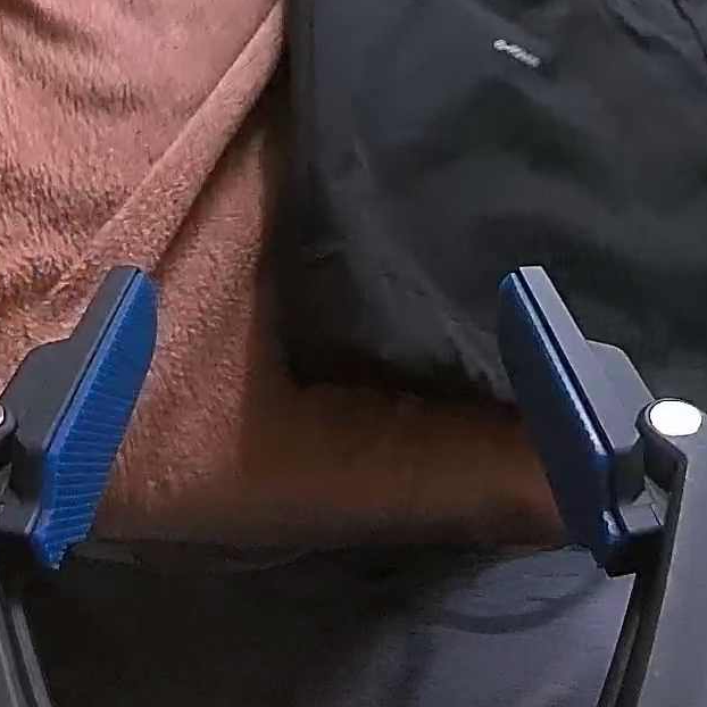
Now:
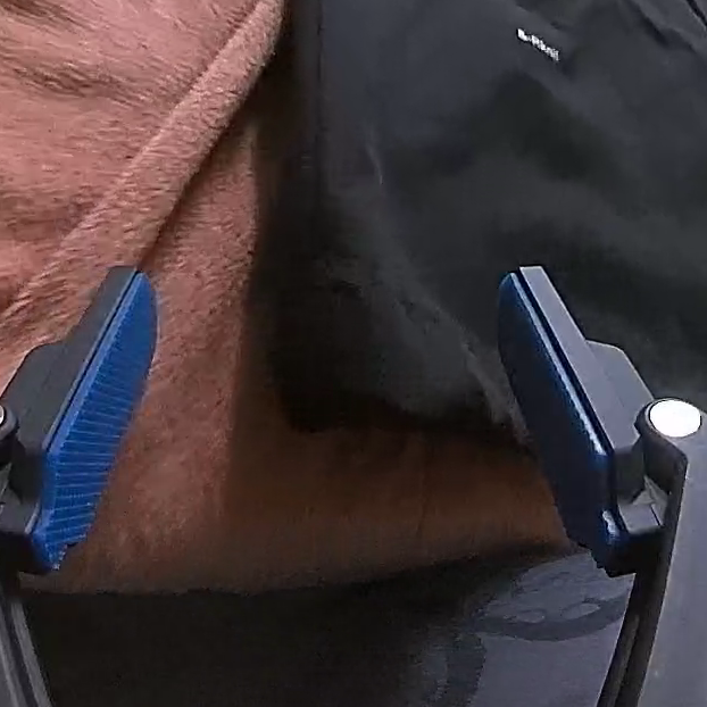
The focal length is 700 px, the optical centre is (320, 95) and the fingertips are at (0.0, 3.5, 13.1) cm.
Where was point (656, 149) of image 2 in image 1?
[641, 148]
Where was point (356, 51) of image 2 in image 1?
[346, 65]
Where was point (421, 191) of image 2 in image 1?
[410, 186]
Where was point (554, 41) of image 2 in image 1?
[534, 49]
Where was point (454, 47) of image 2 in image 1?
[439, 59]
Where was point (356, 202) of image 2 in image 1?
[346, 193]
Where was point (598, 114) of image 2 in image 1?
[581, 115]
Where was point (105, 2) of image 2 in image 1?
[125, 30]
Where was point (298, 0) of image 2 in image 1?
[294, 23]
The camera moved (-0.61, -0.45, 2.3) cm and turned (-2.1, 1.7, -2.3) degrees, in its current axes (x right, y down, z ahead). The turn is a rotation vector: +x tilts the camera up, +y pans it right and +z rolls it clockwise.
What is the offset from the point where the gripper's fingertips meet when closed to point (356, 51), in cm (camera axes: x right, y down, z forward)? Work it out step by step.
In image 1: (346, 65)
Lens distortion: small
Corrected for the turn = (346, 65) rotated by (2.1, -1.7, 2.3) degrees = (327, 40)
Disparity in x = 327 - 356 = -29 px
Pixels from centre = 327 - 320 = 7 px
Depth = (focal length × move right - pixels from centre × move ahead) / disparity = (700 × (-0.61) - 7 × 2.3) / (-29) = (-427 - 16.1) / (-29) = -443.1 / (-29) = 15.3 cm
Right of the camera = (x - centre x) × depth / focal length = (356 - 320) × 15.3 / 700 = 0.8 cm
Down from the camera = (y - centre y) × depth / focal length = (51 - 95) × 15.3 / 700 = -1.0 cm
From the fingertips = (right, down, depth) - fingertips = (0.8, -1.0, 15.3) - (0.0, 3.5, 13.1) = (0.8, -4.5, 2.2) cm
If I closed now, would that point be between the fingertips? no
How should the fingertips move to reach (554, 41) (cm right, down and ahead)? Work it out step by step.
In image 1: (534, 49)
Lens distortion: small
Corrected for the turn = (534, 49) rotated by (2.1, -1.7, 2.3) degrees = (514, 32)
Disparity in x = 514 - 554 = -40 px
Pixels from centre = 514 - 320 = 194 px
Depth = (focal length × move right - pixels from centre × move ahead) / disparity = (700 × (-0.61) - 194 × 2.3) / (-40) = (-427 - 446.2) / (-40) = -873.2 / (-40) = 21.8 cm
Right of the camera ≈ 7.6 cm
Down from the camera ≈ -1.8 cm
From the fingertips = (right, down, depth) - fingertips = (7.6, -1.8, 21.8) - (0.0, 3.5, 13.1) = (7.6, -5.3, 8.7) cm
If I closed now, would that point be between the fingertips? no
